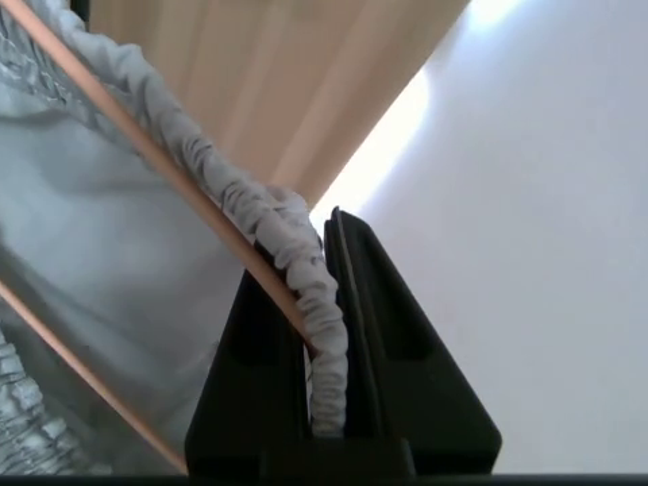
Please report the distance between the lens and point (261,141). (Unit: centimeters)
112.4 cm
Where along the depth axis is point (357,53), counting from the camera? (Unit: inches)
37.6 in
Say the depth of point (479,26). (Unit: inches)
34.2 in
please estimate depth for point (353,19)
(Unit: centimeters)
88.6 cm
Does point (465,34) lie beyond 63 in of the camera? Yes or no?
no
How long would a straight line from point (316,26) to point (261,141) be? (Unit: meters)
0.332 m
